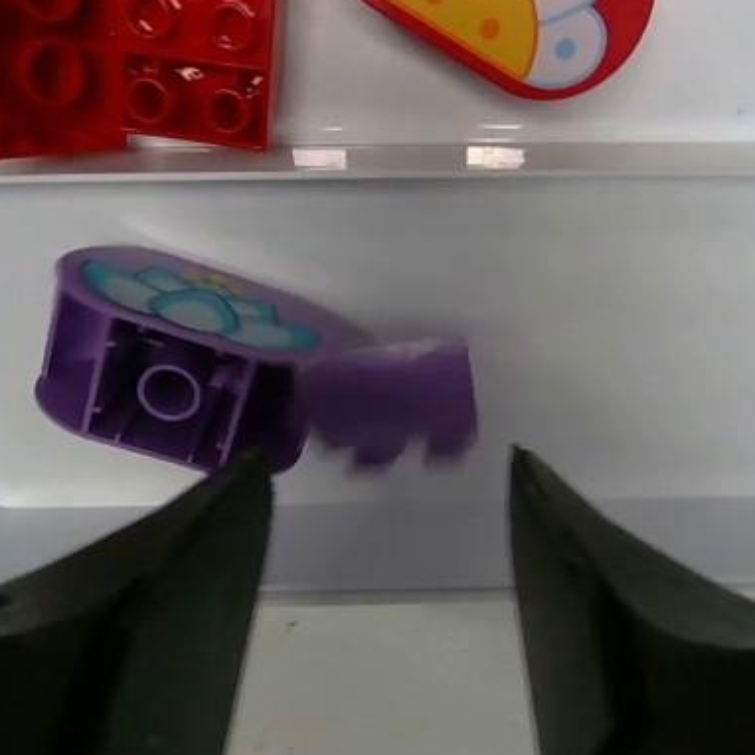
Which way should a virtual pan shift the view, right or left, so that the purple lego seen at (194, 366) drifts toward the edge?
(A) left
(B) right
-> B
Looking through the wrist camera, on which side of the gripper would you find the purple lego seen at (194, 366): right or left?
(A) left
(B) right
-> A
